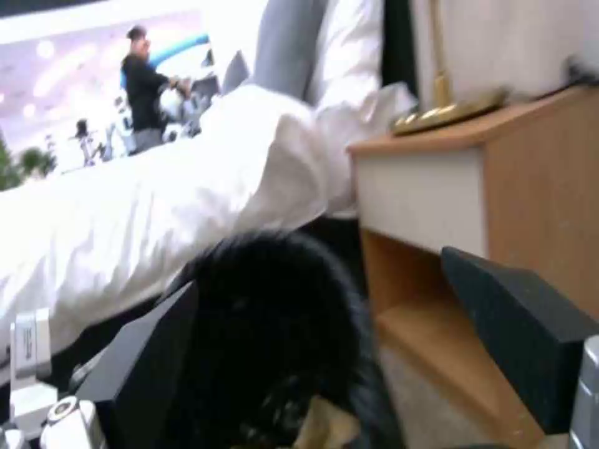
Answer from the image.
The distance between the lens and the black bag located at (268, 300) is 390 mm.
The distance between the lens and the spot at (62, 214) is 621 mm.
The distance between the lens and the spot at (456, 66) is 811 mm.
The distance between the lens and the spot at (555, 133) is 476 mm.
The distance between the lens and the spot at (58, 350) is 642 mm.
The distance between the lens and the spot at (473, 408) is 576 mm.
